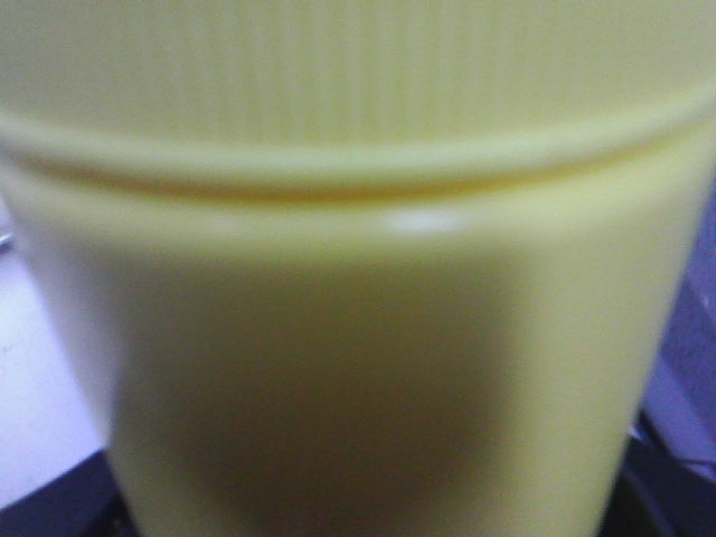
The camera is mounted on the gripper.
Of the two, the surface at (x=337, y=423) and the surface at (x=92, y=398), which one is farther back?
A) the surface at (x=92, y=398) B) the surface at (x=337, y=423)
A)
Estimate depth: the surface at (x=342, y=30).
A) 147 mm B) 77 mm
A)
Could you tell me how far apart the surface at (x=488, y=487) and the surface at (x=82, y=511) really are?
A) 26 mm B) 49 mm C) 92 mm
B)
